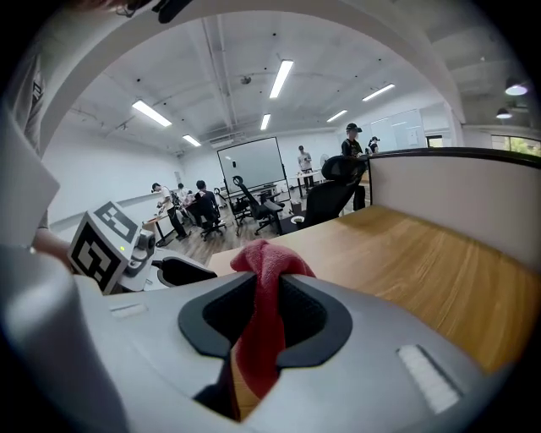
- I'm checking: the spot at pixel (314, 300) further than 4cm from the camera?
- Yes
